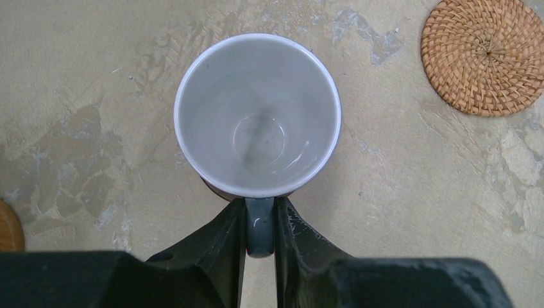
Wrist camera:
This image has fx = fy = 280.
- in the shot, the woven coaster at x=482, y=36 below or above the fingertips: above
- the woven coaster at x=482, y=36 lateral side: right
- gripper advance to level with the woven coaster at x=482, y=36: 135mm
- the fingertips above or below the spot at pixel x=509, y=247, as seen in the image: above
